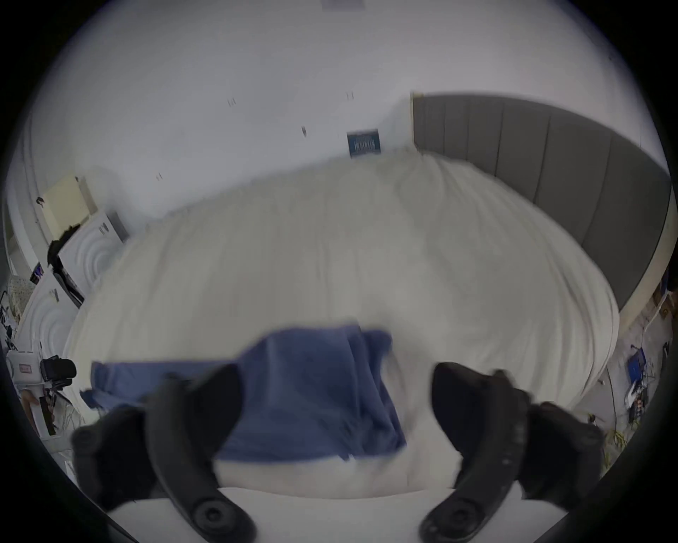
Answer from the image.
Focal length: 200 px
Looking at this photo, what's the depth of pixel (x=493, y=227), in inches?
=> approximately 12.9 in
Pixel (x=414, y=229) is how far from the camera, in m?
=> approximately 0.373 m
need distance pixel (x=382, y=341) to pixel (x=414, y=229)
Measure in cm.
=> approximately 24.4 cm
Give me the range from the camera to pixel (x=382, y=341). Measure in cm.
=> approximately 22.2 cm
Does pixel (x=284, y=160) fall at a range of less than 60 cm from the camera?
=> no
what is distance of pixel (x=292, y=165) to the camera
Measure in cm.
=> approximately 100.6 cm
